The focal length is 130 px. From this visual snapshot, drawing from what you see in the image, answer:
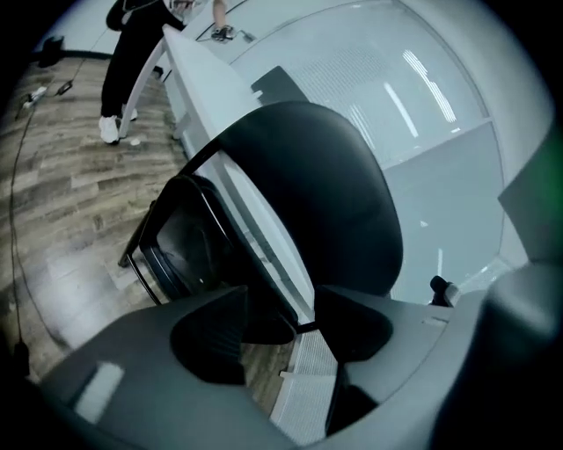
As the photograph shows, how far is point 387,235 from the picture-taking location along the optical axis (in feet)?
0.584

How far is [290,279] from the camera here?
0.918 feet

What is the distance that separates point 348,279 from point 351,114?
2.659 feet

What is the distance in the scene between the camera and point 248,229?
26.1 cm

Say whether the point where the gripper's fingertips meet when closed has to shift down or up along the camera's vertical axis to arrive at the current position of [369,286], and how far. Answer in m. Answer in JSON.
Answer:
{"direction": "down", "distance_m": 0.062}

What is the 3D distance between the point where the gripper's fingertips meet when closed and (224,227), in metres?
0.156

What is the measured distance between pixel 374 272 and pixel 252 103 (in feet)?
2.679

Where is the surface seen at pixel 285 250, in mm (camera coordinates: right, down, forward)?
(12, 54, 259)

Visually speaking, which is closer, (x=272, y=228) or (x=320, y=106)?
(x=320, y=106)

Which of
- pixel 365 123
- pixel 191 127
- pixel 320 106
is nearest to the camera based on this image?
pixel 320 106

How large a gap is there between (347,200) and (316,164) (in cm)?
6.8

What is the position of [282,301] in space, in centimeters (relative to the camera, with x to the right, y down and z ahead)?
(0.7, 15.5, 23.9)

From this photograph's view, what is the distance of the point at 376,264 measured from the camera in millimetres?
192

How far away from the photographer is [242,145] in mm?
187

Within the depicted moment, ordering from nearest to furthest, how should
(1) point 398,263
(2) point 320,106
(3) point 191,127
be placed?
1. (2) point 320,106
2. (1) point 398,263
3. (3) point 191,127

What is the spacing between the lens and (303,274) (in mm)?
278

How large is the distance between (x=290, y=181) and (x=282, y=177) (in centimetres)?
1.3

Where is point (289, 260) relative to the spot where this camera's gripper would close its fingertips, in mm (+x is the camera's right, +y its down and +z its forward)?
(13, 23, 151)

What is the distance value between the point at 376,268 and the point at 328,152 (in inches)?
8.09

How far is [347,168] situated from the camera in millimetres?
166

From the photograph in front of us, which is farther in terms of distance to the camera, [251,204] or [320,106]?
[251,204]

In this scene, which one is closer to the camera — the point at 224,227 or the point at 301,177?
the point at 301,177

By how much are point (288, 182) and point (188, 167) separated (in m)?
0.191

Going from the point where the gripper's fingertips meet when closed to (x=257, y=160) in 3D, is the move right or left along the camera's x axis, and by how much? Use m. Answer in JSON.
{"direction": "left", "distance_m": 0.042}

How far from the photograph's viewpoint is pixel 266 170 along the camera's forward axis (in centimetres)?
19.0

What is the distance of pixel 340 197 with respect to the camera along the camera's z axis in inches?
7.03

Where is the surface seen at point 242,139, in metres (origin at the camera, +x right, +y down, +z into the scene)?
(-0.058, -0.131, 0.184)
